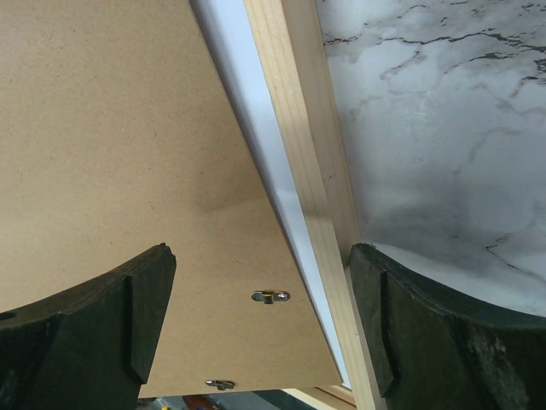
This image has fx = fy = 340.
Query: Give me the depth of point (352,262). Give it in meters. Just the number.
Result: 0.143
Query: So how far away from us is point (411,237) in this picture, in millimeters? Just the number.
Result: 145
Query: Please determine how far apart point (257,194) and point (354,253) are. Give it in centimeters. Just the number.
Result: 5.4
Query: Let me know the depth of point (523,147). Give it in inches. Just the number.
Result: 4.1
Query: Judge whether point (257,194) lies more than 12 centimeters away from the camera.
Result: Yes
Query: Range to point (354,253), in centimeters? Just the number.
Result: 13.9
